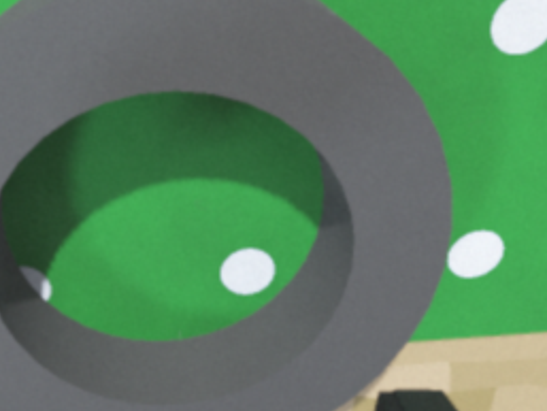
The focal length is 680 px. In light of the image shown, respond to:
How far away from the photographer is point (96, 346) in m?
0.17

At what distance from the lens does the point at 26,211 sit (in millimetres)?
153

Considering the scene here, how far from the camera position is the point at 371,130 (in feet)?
0.44

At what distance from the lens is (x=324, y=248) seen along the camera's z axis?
0.17m

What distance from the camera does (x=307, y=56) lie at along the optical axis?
125 millimetres

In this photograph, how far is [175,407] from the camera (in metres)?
0.16
